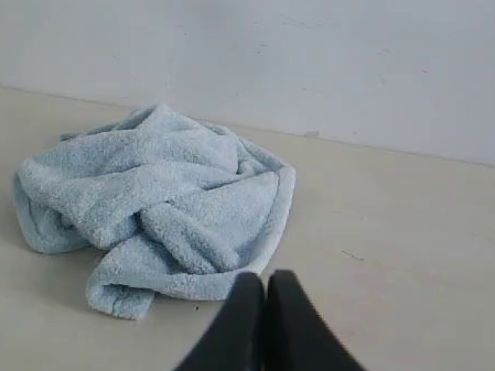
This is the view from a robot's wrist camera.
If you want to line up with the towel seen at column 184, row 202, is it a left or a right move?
left
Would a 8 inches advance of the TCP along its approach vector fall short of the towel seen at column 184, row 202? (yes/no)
yes
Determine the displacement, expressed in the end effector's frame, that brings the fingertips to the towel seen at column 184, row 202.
2.8 inches left, 4.9 inches down, 13.1 inches forward
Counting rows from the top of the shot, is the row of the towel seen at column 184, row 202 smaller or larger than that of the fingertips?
smaller
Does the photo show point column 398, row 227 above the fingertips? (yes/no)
yes
